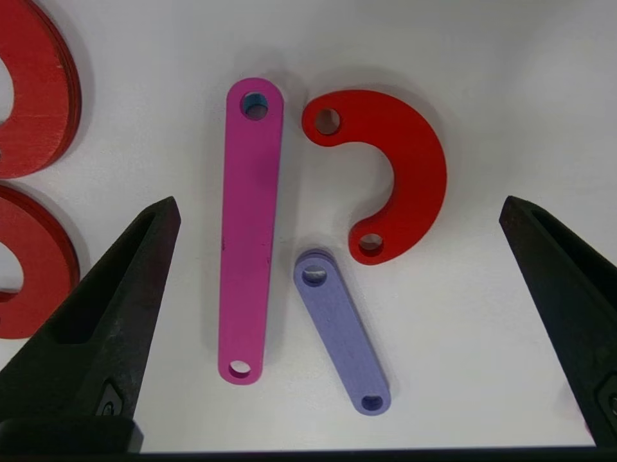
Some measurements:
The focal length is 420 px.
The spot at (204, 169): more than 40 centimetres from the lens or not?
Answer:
No.
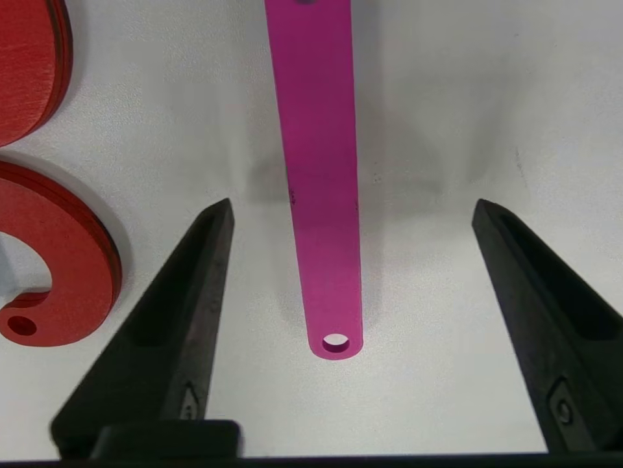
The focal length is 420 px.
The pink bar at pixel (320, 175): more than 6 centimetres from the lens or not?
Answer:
Yes.
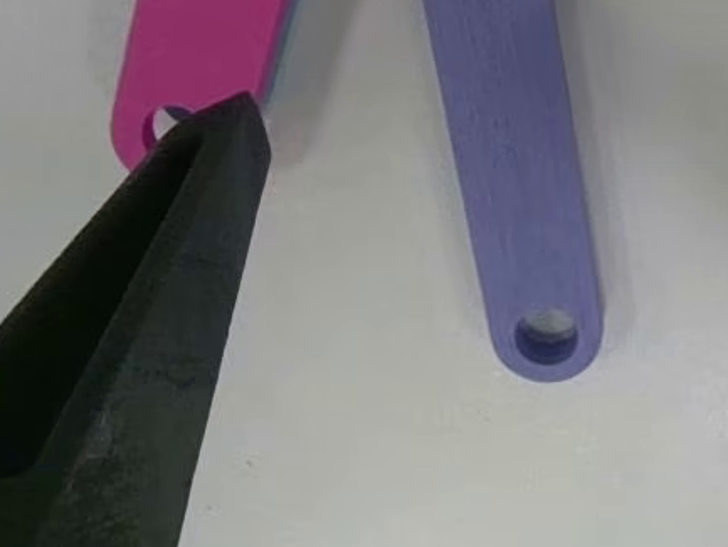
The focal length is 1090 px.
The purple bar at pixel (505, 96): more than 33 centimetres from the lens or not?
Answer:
No.
